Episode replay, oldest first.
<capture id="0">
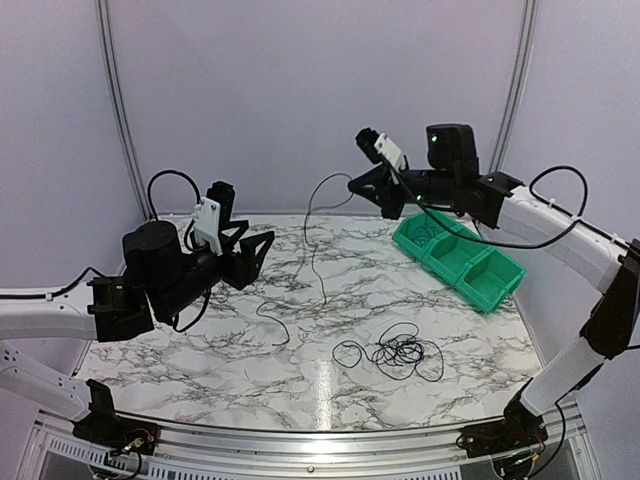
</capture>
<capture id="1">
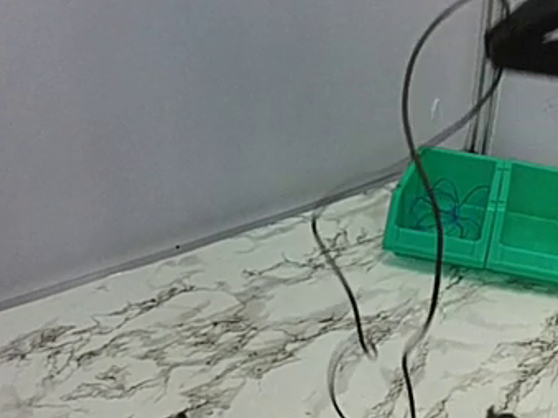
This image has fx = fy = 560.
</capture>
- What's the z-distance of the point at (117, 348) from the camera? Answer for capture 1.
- 21.2 in
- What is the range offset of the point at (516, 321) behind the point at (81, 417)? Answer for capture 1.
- 3.2 in
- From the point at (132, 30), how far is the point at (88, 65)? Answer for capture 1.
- 2.3 in
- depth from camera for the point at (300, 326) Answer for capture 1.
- 22.2 in
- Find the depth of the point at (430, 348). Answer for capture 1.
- 20.7 in
